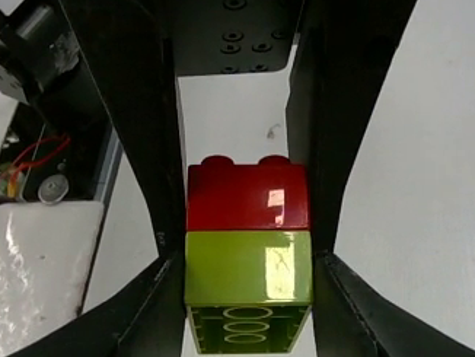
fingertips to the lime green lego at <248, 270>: 0.6 cm.
